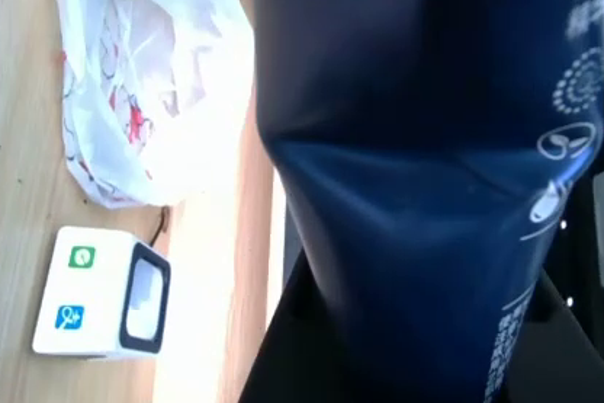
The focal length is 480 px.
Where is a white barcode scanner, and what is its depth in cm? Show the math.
Location: (106, 288)
Edges: (95, 357), (112, 230)
Apparent span = sqrt((112 - 95)^2 + (357 - 230)^2) = 128 px
True span ≈ 9.0 cm
Distance = focal length * true span / apparent span = 480 * 9.0 / 128 = 33.8 cm
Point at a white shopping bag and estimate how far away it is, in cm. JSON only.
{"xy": [156, 26], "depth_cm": 57.2}
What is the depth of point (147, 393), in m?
0.638
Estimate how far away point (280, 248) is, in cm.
67.7
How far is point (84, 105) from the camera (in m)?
0.354
